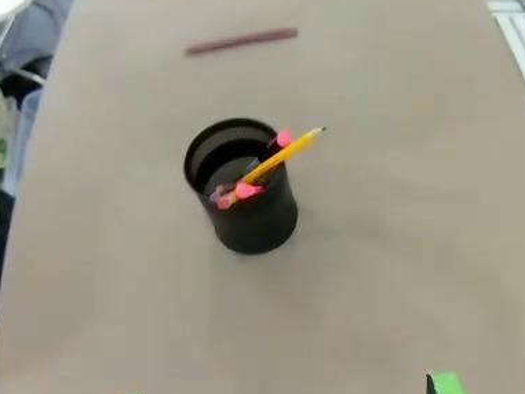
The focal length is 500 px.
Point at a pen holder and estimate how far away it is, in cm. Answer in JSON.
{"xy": [254, 226], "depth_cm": 41.9}
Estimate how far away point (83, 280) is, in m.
0.478
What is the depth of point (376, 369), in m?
0.409
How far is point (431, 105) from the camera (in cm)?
50.6
